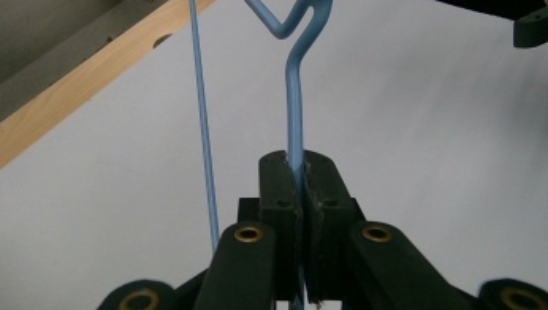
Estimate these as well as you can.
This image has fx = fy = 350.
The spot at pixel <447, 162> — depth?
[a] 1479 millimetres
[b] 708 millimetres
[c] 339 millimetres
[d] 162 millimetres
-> [c] 339 millimetres
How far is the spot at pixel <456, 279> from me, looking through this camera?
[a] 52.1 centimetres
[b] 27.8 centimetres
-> [b] 27.8 centimetres
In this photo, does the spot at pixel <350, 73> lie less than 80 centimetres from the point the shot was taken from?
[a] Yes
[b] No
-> [a] Yes
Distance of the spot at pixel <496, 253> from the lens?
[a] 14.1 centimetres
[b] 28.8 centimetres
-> [b] 28.8 centimetres
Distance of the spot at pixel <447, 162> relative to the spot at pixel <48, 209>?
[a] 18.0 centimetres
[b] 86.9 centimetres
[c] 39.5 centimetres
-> [c] 39.5 centimetres
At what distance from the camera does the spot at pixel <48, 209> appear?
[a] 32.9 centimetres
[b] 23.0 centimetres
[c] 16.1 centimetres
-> [a] 32.9 centimetres
